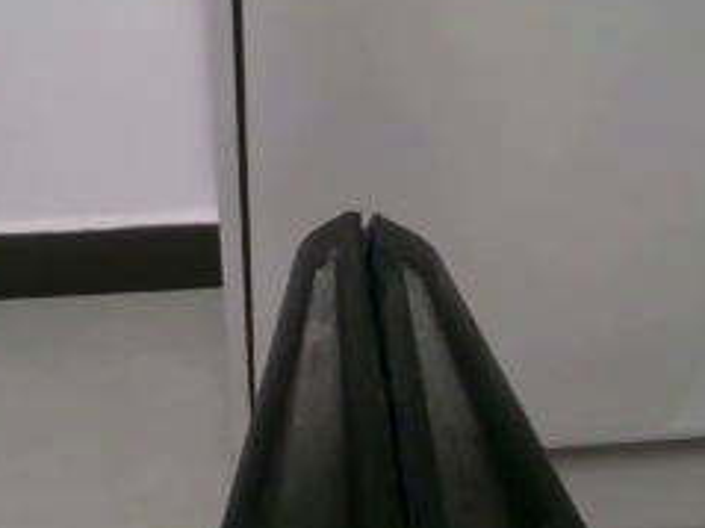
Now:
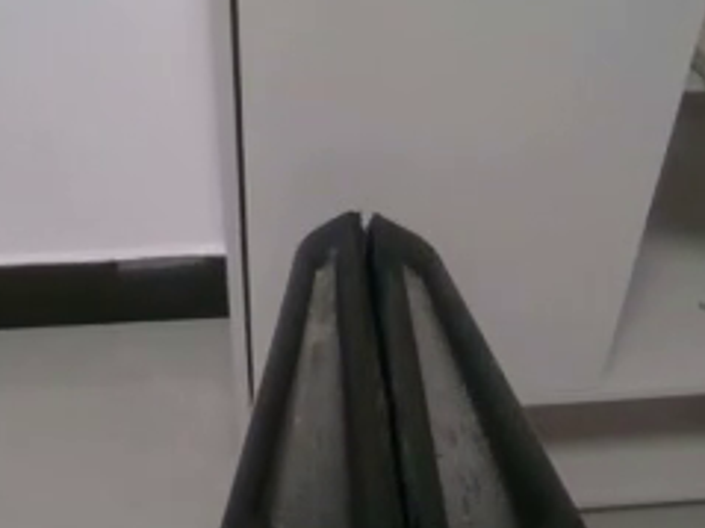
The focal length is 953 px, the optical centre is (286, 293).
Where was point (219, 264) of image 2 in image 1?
[212, 232]
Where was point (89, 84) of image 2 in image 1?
[55, 30]
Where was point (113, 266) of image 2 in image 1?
[92, 236]
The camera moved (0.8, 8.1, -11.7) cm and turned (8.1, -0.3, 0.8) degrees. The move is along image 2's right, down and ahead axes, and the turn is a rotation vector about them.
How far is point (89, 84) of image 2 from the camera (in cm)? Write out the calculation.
Same point in image 1: (55, 30)
Lens distortion: small
Corrected for the turn = (55, 30) rotated by (-8.1, 0.3, -0.8) degrees = (64, 174)
Parallax in y = 174 - 84 = 90 px
Pixels from centre = 174 - 293 = -119 px
Depth = (focal length * move down - pixels from centre * move ahead) / parallax = (953 * 8.1 - (-119) * (-11.7)) / 90 = (7719.3 - 1392.3) / 90 = 6327 / 90 = 70.3 cm
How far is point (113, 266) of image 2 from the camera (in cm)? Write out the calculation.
Same point in image 1: (92, 236)
Lens distortion: small
Corrected for the turn = (92, 236) rotated by (-8.1, 0.3, -0.8) degrees = (97, 374)
Parallax in y = 374 - 266 = 108 px
Pixels from centre = 374 - 293 = 81 px
Depth = (focal length * move down - pixels from centre * move ahead) / parallax = (953 * 8.1 - 81 * (-11.7)) / 108 = (7719.3 - (-947.7)) / 108 = 8667 / 108 = 80.2 cm
